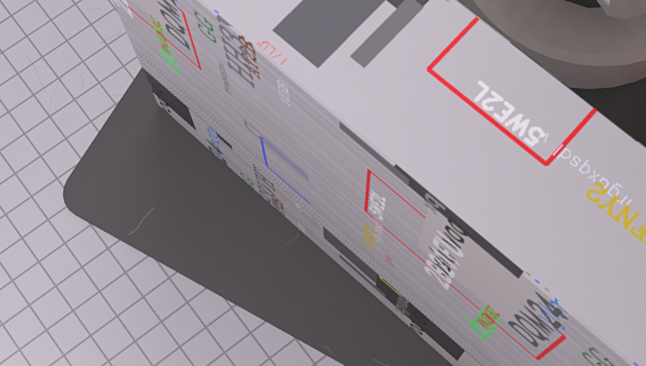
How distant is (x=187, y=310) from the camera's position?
0.485 m

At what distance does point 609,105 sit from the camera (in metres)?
0.514

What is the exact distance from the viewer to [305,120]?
0.341m

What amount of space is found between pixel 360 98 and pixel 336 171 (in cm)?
5.3

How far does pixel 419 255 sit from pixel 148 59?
0.161 m

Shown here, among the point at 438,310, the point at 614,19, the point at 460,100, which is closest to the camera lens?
the point at 460,100

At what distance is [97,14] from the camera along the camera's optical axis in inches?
21.09

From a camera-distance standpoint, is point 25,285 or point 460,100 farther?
point 25,285

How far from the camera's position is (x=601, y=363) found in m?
0.306

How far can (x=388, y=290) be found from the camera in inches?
17.77

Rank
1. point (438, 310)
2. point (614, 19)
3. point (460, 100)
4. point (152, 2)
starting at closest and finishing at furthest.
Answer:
point (460, 100), point (152, 2), point (438, 310), point (614, 19)

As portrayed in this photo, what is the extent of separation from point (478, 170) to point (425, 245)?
0.052 metres

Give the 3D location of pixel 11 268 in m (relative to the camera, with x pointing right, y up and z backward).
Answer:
(-0.151, -0.041, -0.493)

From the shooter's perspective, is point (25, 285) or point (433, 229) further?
point (25, 285)

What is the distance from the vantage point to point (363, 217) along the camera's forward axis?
15.09 inches

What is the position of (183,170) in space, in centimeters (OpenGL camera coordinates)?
(-6.9, 0.6, -50.7)

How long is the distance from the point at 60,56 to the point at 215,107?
142 millimetres

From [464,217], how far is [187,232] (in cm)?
22.4

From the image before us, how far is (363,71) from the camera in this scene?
0.316 metres

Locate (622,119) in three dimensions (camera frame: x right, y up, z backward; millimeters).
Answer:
(150, 32, -511)

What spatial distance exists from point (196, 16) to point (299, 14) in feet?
0.127

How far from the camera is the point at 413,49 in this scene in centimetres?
31.8
